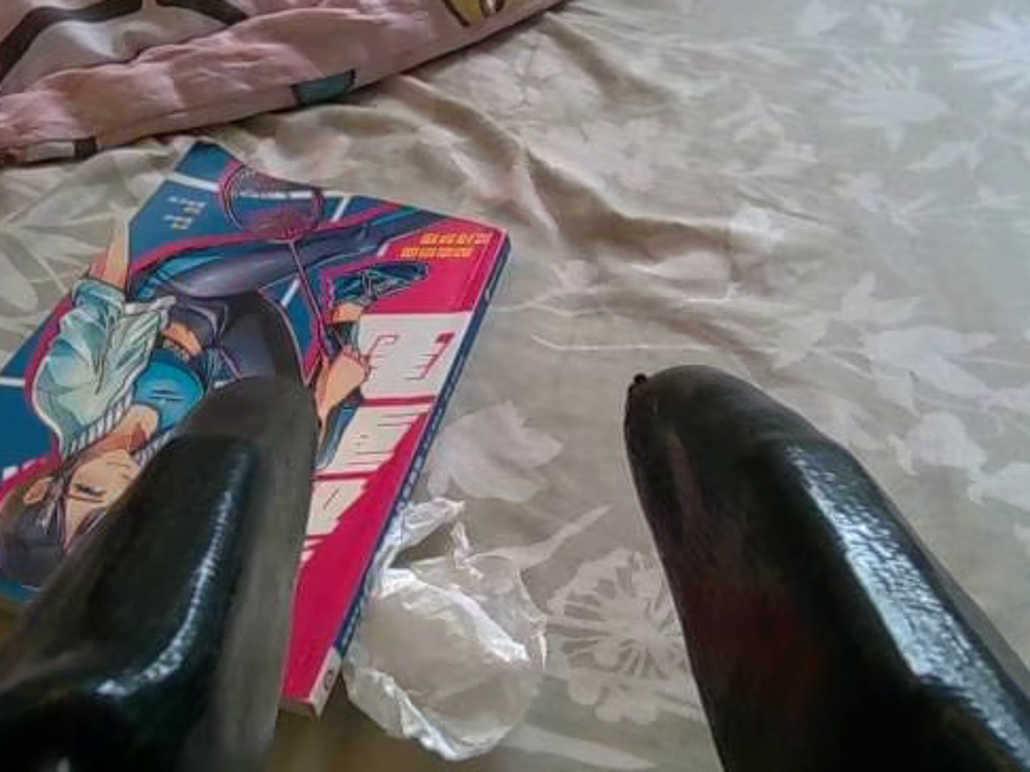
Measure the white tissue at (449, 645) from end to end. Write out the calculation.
Actual span ~ 5.8 cm
Opposite edges: (420, 743), (478, 555)
Span in pixels = sqrt((478 - 420)**2 + (743 - 555)**2) = 197 px
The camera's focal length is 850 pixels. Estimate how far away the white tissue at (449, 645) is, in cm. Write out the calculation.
Depth = focal length * actual span / span in pixels = 850 * 5.8 / 197 = 25.0 cm
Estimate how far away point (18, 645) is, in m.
0.061
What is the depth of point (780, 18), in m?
0.524
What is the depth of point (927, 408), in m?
0.322
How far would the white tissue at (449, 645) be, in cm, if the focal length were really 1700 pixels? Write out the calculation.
Depth = focal length * actual span / span in pixels = 1700 * 5.8 / 197 = 50.1 cm
